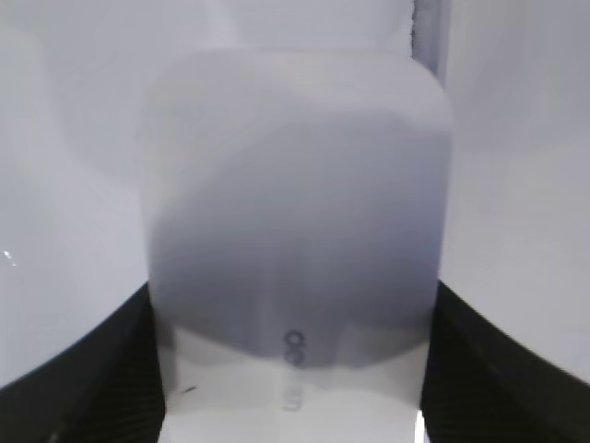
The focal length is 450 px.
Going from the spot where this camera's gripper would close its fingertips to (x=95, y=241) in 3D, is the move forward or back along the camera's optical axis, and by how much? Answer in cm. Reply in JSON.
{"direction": "forward", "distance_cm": 11.4}

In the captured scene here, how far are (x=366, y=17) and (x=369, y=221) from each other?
166 mm

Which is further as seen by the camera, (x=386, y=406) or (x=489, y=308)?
(x=489, y=308)

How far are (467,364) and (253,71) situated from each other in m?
0.07

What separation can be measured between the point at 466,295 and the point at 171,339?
0.665 feet

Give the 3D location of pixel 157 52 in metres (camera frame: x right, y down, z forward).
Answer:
(-0.069, -0.075, 0.224)

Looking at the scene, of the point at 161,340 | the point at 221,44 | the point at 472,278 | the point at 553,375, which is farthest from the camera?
the point at 472,278

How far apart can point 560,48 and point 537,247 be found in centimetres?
10.9

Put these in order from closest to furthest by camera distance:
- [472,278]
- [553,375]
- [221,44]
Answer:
[553,375]
[221,44]
[472,278]

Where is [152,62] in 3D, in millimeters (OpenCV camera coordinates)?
(-71, -70, 225)

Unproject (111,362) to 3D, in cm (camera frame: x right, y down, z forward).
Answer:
(-3.2, 2.7, 7.8)

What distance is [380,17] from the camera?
0.23m

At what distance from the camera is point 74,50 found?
0.22 meters

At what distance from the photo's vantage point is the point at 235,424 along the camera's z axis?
0.355 feet

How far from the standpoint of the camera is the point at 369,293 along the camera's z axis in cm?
9.9

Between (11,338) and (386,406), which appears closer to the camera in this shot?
(386,406)

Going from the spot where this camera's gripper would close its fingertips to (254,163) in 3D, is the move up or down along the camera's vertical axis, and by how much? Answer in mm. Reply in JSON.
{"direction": "up", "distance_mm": 34}

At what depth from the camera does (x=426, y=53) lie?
23.4 centimetres

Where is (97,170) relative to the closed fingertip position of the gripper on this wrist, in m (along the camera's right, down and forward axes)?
(-0.100, -0.043, 0.109)

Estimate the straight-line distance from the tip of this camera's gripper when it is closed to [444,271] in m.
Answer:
0.16

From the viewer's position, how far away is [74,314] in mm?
240

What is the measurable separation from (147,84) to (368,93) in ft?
0.55

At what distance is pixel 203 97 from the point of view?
87 millimetres

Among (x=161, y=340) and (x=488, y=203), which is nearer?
(x=161, y=340)

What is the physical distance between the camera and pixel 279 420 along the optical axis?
0.11 metres

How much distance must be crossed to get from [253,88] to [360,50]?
159 millimetres

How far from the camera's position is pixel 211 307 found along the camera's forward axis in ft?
0.32
